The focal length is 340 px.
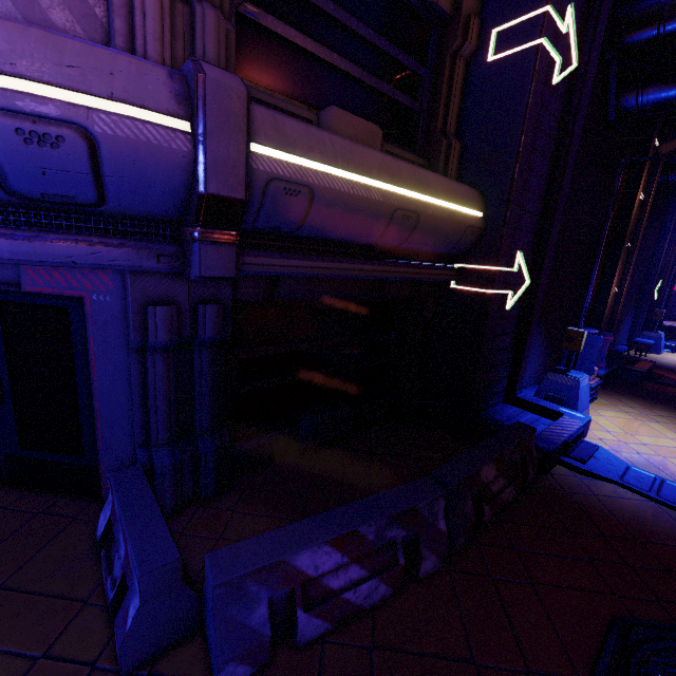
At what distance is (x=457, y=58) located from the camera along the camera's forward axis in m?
5.81

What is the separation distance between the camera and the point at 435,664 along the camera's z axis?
2879 millimetres

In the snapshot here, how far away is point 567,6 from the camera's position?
587cm

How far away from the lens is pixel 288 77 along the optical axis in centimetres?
445

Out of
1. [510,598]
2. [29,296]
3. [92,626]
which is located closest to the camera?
[92,626]

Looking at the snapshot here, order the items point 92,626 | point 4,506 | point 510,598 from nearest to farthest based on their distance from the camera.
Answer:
1. point 92,626
2. point 510,598
3. point 4,506

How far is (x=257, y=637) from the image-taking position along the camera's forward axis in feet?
8.71

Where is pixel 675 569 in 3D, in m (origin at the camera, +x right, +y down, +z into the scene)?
(4.05, 2.78, 4.05)

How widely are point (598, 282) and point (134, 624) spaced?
1477 cm

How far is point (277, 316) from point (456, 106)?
4962 millimetres

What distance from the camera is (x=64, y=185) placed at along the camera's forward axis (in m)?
2.57

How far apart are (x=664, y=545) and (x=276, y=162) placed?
6.69 metres

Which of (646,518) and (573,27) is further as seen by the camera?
(573,27)

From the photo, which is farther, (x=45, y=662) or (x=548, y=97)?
(x=548, y=97)

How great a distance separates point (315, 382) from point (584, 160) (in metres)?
8.73

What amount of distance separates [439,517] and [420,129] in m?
6.25

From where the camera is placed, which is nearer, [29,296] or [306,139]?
[306,139]

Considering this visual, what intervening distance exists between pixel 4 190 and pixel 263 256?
6.95 ft

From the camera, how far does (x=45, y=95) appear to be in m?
2.33

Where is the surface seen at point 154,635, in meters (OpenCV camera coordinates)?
(-1.46, 2.37, 2.70)

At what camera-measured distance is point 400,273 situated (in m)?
5.43

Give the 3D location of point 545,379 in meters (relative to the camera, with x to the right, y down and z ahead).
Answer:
(5.09, 1.02, 8.30)

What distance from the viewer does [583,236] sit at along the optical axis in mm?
9727
